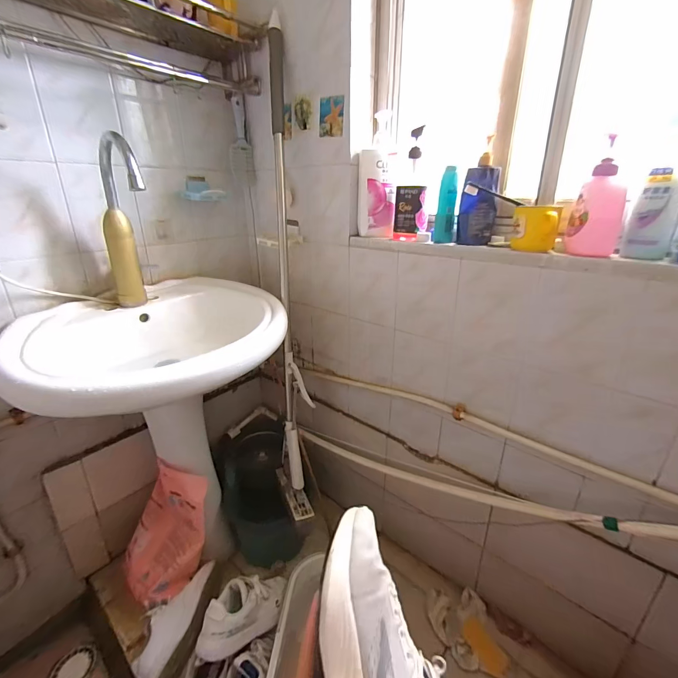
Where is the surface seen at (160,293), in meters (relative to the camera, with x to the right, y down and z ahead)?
(-0.485, -0.128, 0.910)

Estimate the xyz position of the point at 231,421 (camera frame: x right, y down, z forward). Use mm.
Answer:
(-407, 304, 1293)

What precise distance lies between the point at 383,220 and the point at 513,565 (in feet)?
2.986

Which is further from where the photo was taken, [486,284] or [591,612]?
[591,612]

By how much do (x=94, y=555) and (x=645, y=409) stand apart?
1394mm

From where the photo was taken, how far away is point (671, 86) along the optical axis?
0.535 meters

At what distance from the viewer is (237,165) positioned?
39.12 inches

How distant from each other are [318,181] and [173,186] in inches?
15.99

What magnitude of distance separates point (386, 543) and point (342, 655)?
34.04 inches

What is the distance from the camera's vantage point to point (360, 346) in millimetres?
965

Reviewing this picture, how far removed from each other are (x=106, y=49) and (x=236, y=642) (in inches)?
52.78

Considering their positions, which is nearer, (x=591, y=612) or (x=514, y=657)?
(x=591, y=612)

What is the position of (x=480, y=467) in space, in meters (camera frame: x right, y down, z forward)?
(0.345, 0.310, 0.848)

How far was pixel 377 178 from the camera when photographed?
807 millimetres

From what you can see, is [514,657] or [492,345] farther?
[514,657]

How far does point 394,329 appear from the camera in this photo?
881mm

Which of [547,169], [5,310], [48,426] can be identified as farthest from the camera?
[48,426]

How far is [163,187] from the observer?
900 mm

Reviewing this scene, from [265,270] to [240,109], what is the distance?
0.468 metres

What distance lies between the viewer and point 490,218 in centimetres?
70.5

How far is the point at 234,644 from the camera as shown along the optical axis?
2.524ft

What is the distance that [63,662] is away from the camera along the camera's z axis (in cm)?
90.9

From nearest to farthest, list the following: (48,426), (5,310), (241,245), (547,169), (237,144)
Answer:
1. (547,169)
2. (5,310)
3. (48,426)
4. (237,144)
5. (241,245)
